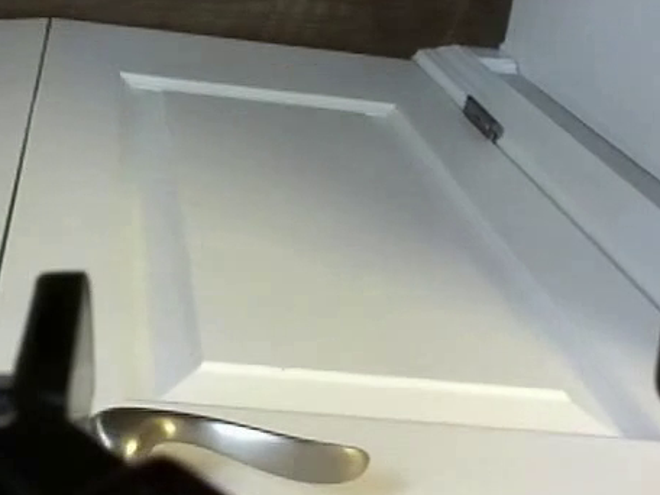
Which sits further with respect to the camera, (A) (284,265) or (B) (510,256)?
(B) (510,256)

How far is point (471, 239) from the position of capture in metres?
0.85

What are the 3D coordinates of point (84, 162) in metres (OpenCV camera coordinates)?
(-0.202, -0.070, 0.854)

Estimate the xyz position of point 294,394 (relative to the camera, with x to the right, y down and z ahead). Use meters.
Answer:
(-0.020, 0.080, 0.587)

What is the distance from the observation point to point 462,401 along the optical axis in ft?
2.02

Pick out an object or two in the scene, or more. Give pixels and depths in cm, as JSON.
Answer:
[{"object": "lever", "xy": [264, 449], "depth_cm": 46.7}]

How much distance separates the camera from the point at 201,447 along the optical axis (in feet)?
1.53

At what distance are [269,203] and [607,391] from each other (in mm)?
311

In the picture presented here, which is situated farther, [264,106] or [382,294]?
[264,106]

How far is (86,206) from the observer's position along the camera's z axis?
77.5cm

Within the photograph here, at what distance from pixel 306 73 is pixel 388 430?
73.0cm

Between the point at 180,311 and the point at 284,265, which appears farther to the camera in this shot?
the point at 284,265

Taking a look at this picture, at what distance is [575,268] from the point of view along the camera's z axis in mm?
823

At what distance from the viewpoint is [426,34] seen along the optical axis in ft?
4.56

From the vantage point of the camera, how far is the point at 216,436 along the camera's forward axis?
1.523ft

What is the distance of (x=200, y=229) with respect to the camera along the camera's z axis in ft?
2.54

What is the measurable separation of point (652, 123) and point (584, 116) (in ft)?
0.45

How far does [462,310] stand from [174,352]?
0.701 feet
